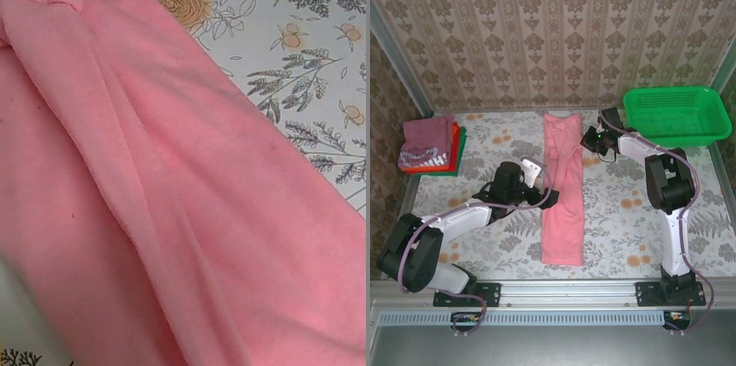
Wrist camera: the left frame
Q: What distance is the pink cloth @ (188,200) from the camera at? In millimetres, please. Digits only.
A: 209
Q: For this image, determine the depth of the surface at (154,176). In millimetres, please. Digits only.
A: 205
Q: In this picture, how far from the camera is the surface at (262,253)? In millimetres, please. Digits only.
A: 205
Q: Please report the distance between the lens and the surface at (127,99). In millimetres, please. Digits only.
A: 221
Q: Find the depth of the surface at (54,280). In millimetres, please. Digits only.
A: 193
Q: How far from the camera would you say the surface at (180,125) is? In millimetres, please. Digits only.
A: 221
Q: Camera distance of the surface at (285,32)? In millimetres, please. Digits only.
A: 284
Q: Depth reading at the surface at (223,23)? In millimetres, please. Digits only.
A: 278
